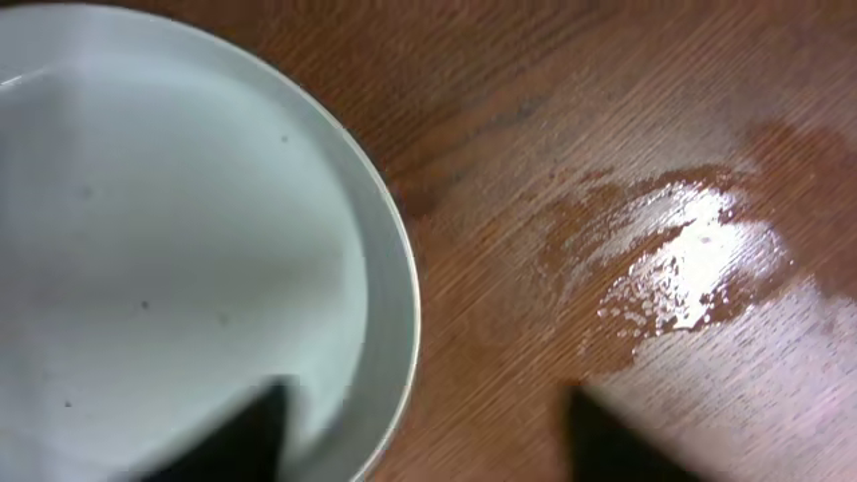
**What's the spacing between the jaw tips and the plate at (x=206, y=259), in cm? Round it. Spell it out.**
Ten centimetres

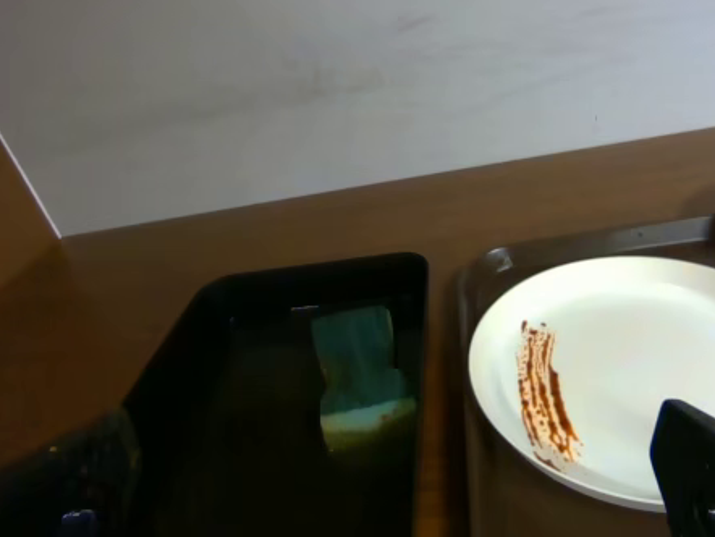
**What's the spacing between the jaw tips and the round white plate at (x=673, y=332), in cm? Round it. Spell it out.**
Twenty-nine centimetres

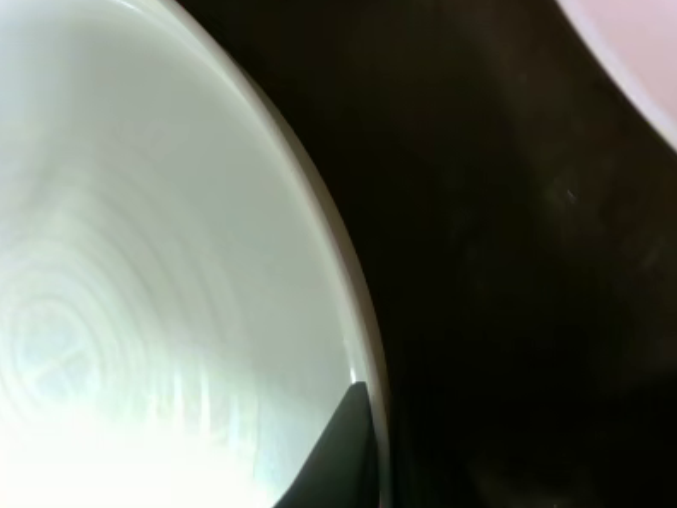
**What's the spacing between the jaw tips and the round white plate at (x=163, y=332), in cm? Round it. Spell it out.**
Six centimetres

